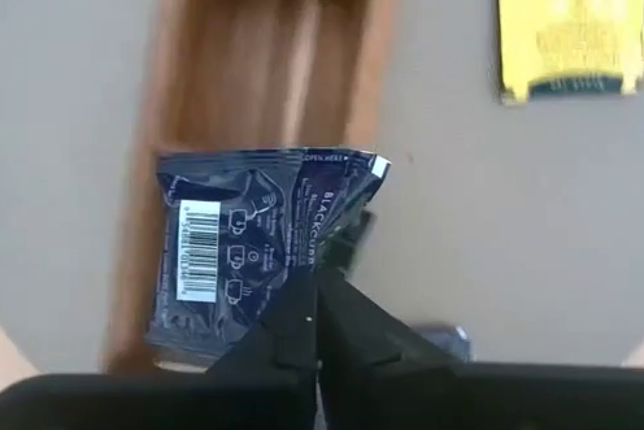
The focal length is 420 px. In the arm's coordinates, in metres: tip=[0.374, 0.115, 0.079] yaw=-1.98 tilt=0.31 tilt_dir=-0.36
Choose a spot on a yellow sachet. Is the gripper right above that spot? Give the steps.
Yellow sachet: at (571, 18)
Going straight down, the gripper lands at: (298, 244)
Offset right in the picture ≈ 0.119 m
Offset up in the picture ≈ 0.102 m
Picture right, in the arm's axes = (cos(yaw), sin(yaw)) = (cos(-1.98), sin(-1.98)) = (-0.398, -0.917)
Picture up, in the arm's axes = (-sin(yaw), cos(yaw)) = (0.917, -0.398)
Move = offset right × picture right + offset up × picture up = 0.119 × (-0.398, -0.917) + 0.102 × (0.917, -0.398) = (0.046, -0.150) m
Goal = tip + move = (0.374, 0.115) + (0.046, -0.150) = (0.420, -0.035) m
Length of the move = √(0.046² + (-0.150)²) = 0.157 m
Lined up (within 0.02 m)? 0.157 ≥ 0.02, so no
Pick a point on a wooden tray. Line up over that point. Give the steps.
Wooden tray: at (266, 75)
Going straight down, the gripper lands at: (298, 244)
Offset right in the picture ≈ -0.015 m
Offset up in the picture ≈ 0.074 m
Picture right, in the arm's axes = (cos(yaw), sin(yaw)) = (cos(-1.98), sin(-1.98)) = (-0.398, -0.917)
Picture up, in the arm's axes = (-sin(yaw), cos(yaw)) = (0.917, -0.398)
Move = offset right × picture right + offset up × picture up = -0.015 × (-0.398, -0.917) + 0.074 × (0.917, -0.398) = (0.074, -0.016) m
Goal = tip + move = (0.374, 0.115) + (0.074, -0.016) = (0.448, 0.099) m
Length of the move = √(0.074² + (-0.016)²) = 0.076 m
Lined up to begin with (within 0.02 m)? 0.076 ≥ 0.02, so no
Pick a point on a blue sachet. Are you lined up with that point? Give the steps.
Blue sachet: at (260, 203)
Going straight down, the gripper lands at: (298, 244)
Offset right in the picture ≈ -0.015 m
Offset up in the picture ≈ 0.021 m
Picture right, in the arm's axes = (cos(yaw), sin(yaw)) = (cos(-1.98), sin(-1.98)) = (-0.398, -0.917)
Picture up, in the arm's axes = (-sin(yaw), cos(yaw)) = (0.917, -0.398)
Move = offset right × picture right + offset up × picture up = -0.015 × (-0.398, -0.917) + 0.021 × (0.917, -0.398) = (0.025, 0.005) m
Goal = tip + move = (0.374, 0.115) + (0.025, 0.005) = (0.399, 0.120) m
Length of the move = √(0.025² + 0.005²) = 0.025 m
Lined up (within 0.02 m)? 0.025 ≥ 0.02, so no
